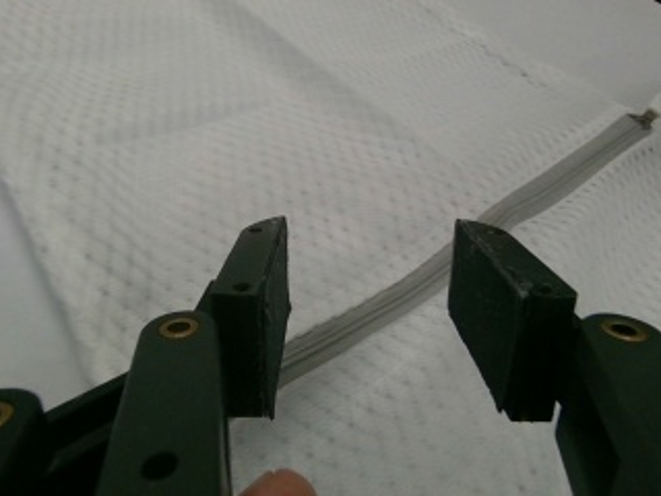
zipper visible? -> Yes
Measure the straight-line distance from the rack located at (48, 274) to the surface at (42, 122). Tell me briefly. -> No rack in view, so I can't say.
